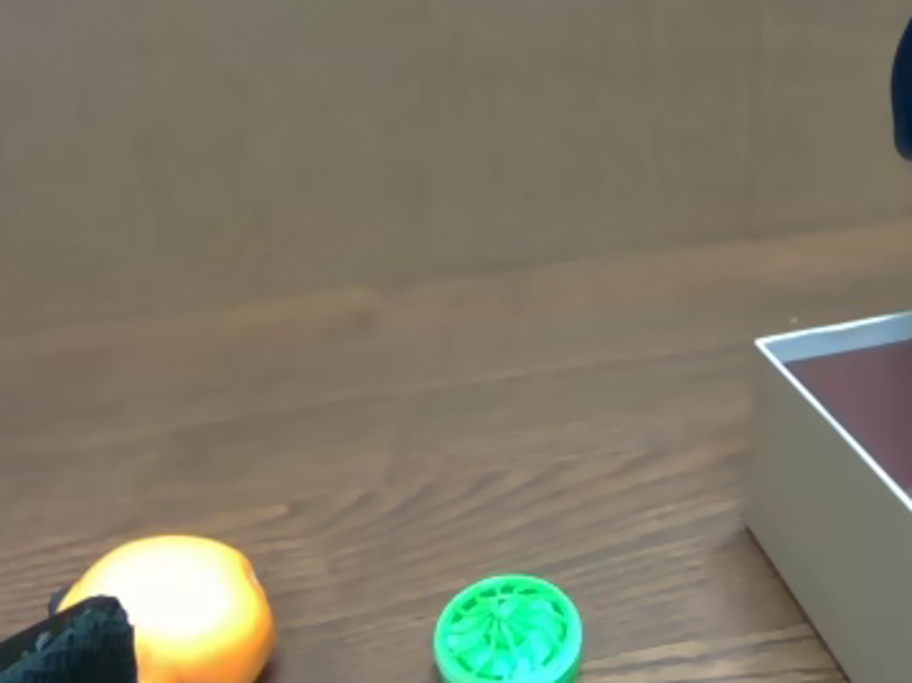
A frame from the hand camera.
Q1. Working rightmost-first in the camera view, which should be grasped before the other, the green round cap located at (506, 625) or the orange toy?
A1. The green round cap.

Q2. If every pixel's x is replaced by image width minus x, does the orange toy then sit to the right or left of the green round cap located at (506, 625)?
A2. Right.

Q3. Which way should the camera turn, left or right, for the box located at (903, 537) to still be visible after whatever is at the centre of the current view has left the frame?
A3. Right.

